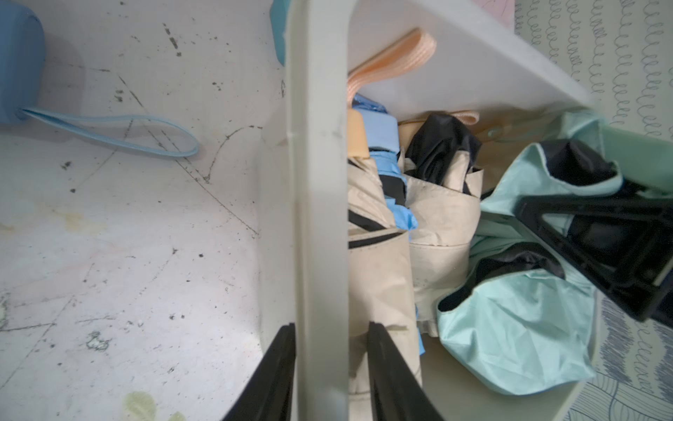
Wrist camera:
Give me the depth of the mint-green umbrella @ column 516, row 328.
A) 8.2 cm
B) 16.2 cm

B)

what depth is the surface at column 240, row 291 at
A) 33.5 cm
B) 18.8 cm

B)

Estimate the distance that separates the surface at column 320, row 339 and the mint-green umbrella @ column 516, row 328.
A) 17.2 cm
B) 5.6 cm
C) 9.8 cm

A)

